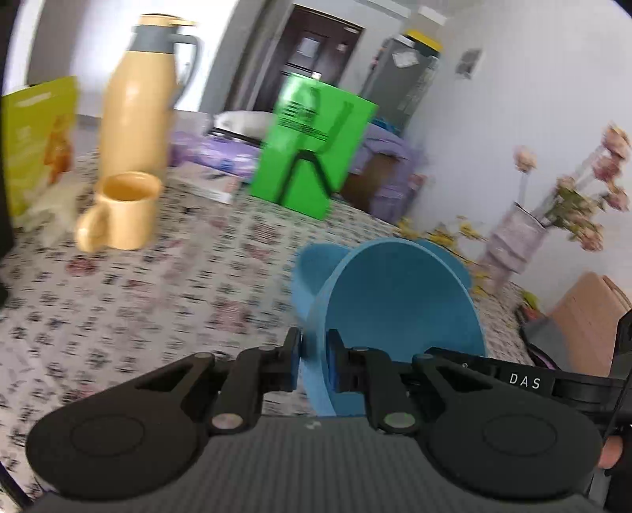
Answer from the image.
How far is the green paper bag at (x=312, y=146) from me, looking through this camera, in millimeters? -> The camera's distance to the green paper bag at (x=312, y=146) comes out to 549 mm.
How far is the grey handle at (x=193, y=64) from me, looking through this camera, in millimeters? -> The photo places the grey handle at (x=193, y=64) at a depth of 334 mm.
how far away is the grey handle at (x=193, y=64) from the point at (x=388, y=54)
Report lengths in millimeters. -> The distance separating the point at (x=388, y=54) and the grey handle at (x=193, y=64) is roughly 2902 mm.
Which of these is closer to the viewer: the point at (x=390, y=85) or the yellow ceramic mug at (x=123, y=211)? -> Comparing the point at (x=390, y=85) with the yellow ceramic mug at (x=123, y=211), the nearer to the camera is the yellow ceramic mug at (x=123, y=211).
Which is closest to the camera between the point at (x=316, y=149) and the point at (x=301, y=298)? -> Measured from the camera, the closer of the point at (x=316, y=149) and the point at (x=301, y=298) is the point at (x=301, y=298).
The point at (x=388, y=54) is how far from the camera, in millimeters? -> The camera's distance to the point at (x=388, y=54) comes out to 2388 mm.
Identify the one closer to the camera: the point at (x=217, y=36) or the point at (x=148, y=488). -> For the point at (x=217, y=36) versus the point at (x=148, y=488), closer to the camera is the point at (x=148, y=488).
